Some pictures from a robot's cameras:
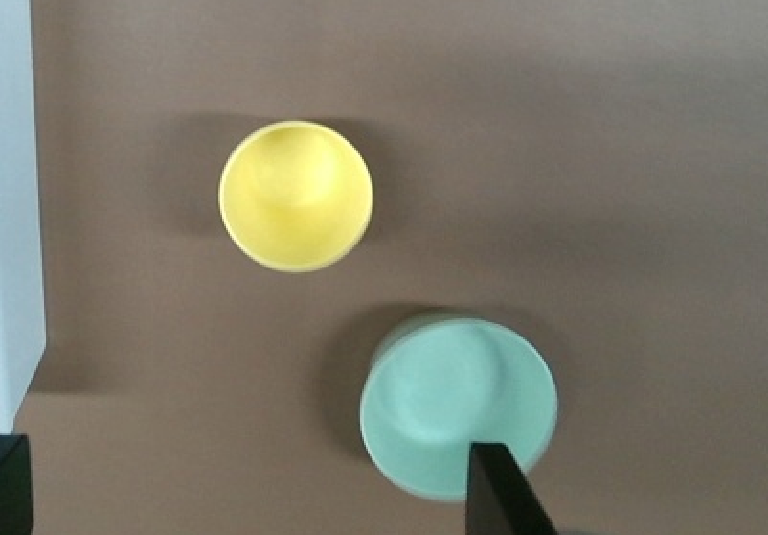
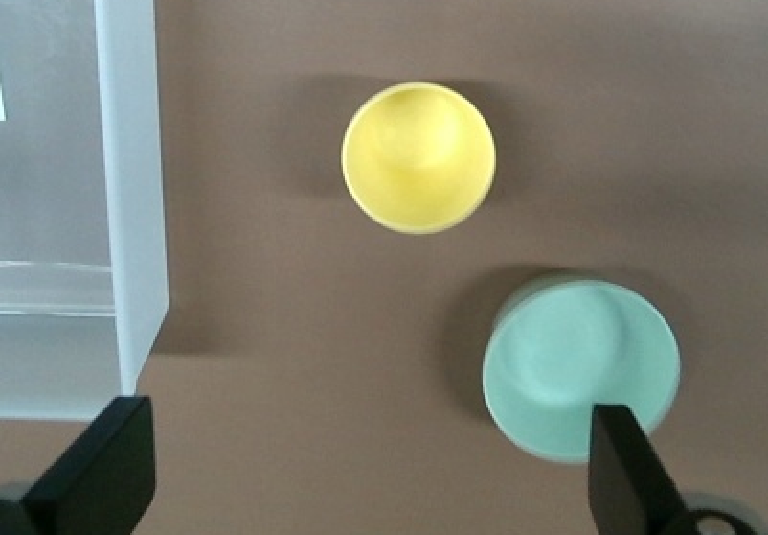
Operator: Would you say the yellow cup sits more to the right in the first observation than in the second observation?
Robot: no
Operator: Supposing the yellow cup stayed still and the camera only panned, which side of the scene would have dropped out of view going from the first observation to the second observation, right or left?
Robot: right
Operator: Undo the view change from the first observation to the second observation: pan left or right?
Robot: right
